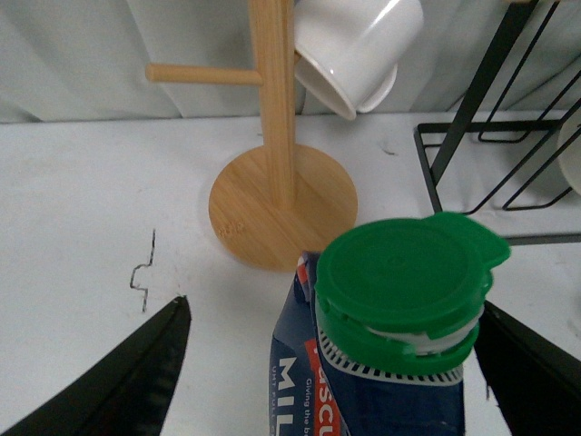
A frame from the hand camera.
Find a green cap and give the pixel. column 400, row 281
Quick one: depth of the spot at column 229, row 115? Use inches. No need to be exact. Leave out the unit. 15
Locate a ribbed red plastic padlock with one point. Ribbed red plastic padlock not found.
